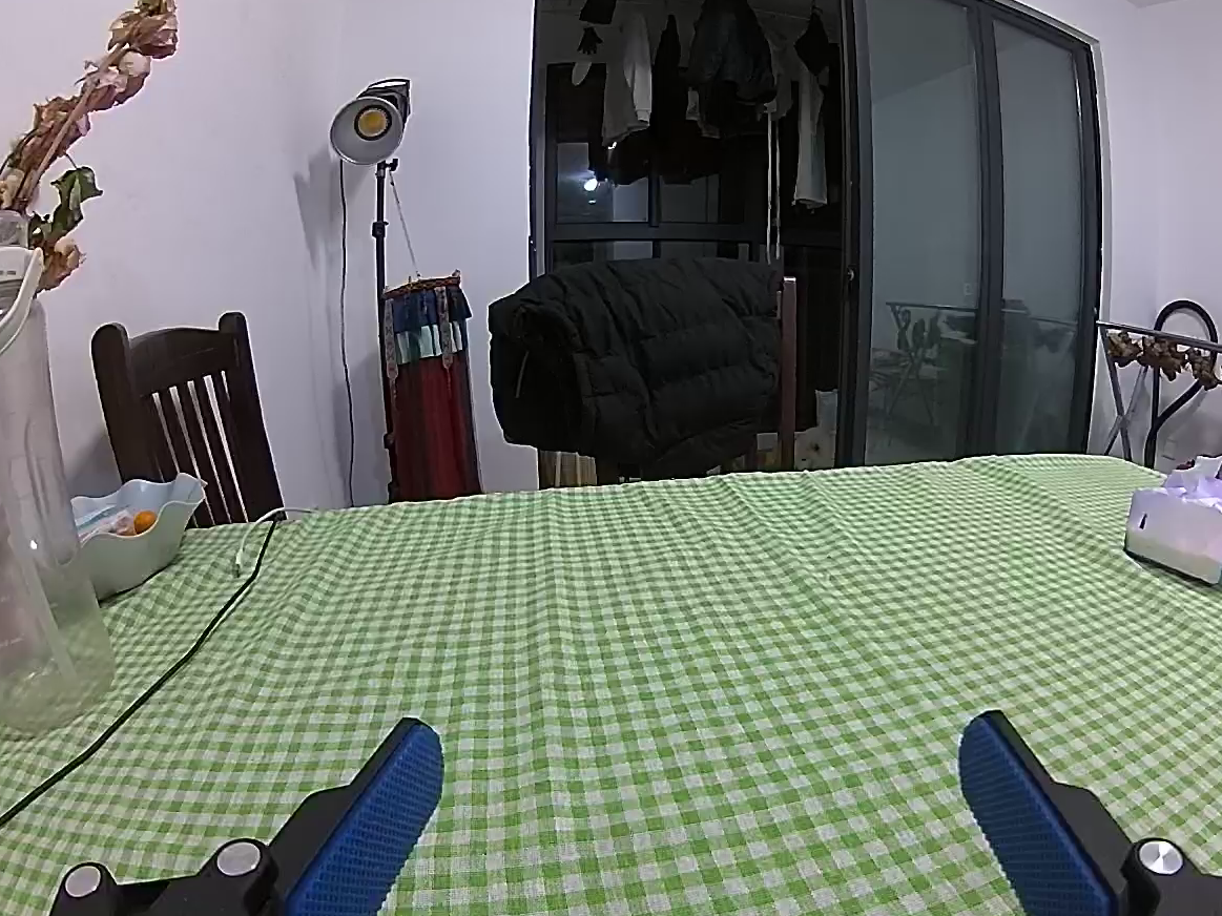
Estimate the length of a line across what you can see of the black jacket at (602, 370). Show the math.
Real span: about 51.4 cm
Edge pixels: (490, 375), (783, 364)
Span in the image = sqrt((783 - 490)^2 + (375 - 364)^2) = 293 px
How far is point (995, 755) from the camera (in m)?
0.092
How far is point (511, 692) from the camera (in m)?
0.304
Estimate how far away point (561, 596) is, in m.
0.402
